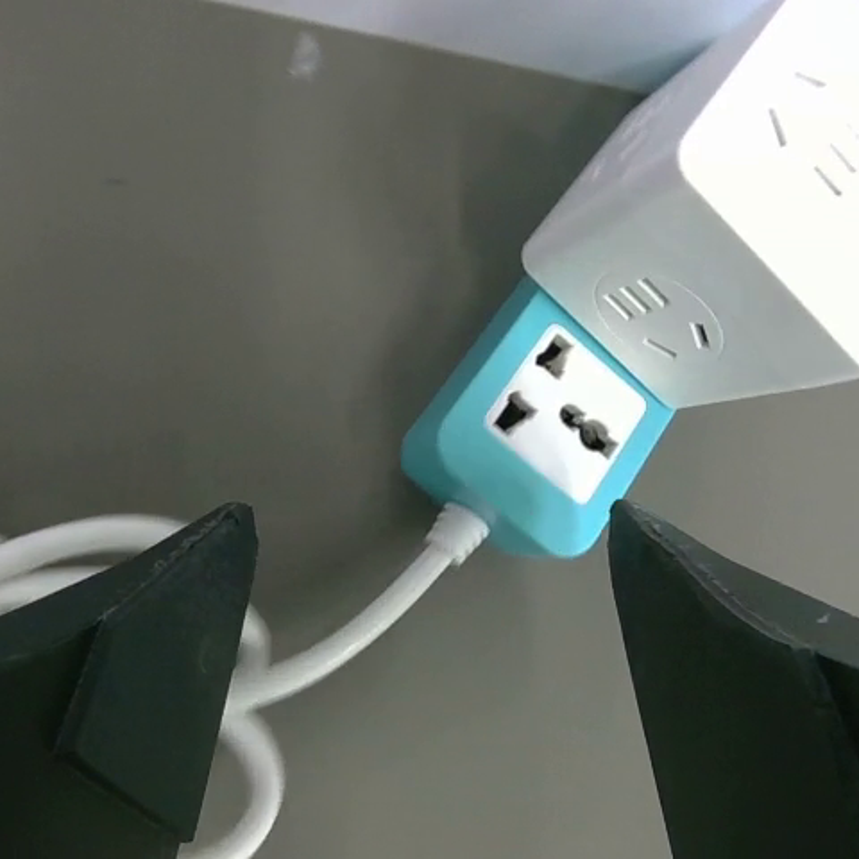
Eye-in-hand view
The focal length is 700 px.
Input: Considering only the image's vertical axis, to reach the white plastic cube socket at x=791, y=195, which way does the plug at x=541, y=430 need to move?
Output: Up
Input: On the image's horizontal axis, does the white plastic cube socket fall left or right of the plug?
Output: Right
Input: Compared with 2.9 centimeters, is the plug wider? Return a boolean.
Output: True
